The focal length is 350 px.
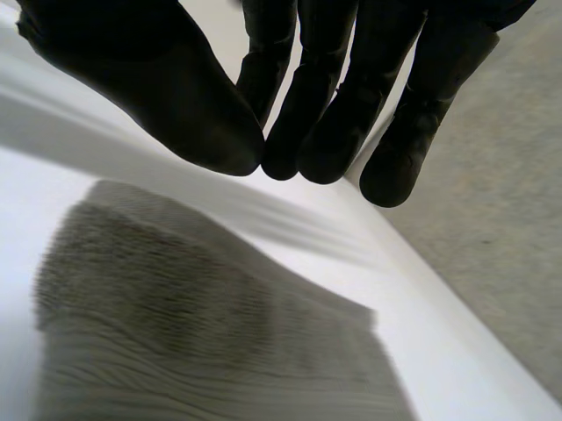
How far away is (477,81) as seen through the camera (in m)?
0.683

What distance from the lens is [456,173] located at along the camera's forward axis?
66.2 cm

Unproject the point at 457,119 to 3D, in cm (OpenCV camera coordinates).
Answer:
(36.2, -17.7, 69.0)

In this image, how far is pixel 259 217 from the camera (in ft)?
1.125

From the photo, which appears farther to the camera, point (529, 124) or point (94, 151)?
point (529, 124)

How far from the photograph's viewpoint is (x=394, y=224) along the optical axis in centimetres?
73.3

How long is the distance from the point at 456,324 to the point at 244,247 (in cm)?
34.5

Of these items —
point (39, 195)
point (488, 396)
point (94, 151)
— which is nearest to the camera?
point (39, 195)

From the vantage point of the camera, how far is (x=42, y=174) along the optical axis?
205 millimetres

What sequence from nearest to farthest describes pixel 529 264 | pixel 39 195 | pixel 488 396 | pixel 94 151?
1. pixel 39 195
2. pixel 94 151
3. pixel 488 396
4. pixel 529 264

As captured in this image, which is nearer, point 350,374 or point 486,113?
point 350,374

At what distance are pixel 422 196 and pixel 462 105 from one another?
200 mm

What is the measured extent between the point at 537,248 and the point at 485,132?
23.2cm

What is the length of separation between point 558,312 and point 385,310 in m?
0.330

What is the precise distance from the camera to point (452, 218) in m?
0.643

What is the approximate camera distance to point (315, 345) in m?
0.231

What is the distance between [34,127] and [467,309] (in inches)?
24.65

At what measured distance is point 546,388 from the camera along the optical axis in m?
0.477

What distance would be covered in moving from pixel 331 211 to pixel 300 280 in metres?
0.247

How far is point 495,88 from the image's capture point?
65.1 cm

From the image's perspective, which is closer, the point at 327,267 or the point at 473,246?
the point at 327,267

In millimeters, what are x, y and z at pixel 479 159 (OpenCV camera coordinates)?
(374, -90, 636)

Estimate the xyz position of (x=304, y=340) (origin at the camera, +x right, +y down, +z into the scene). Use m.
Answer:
(0.017, 0.088, 0.227)
